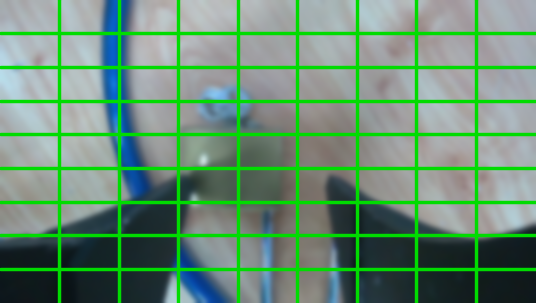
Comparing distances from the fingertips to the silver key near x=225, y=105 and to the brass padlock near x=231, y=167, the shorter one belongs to the brass padlock.
